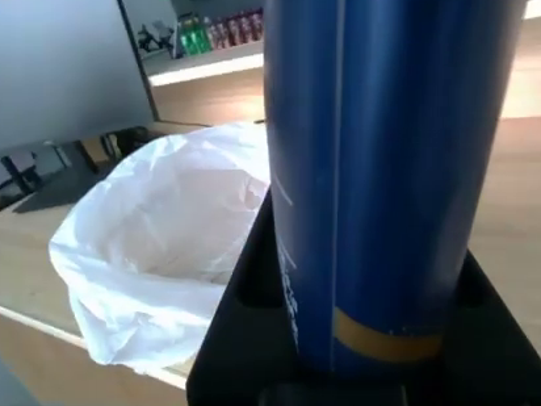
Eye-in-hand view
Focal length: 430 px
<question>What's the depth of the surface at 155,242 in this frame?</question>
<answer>57.9 centimetres.</answer>
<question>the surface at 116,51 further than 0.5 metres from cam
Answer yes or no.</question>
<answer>Yes.</answer>
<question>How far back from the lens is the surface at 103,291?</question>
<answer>42.8 centimetres.</answer>
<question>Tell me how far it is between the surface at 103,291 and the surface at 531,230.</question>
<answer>41.4 centimetres.</answer>
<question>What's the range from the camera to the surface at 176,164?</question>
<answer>57.0 centimetres.</answer>
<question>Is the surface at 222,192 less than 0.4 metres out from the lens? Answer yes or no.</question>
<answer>No.</answer>
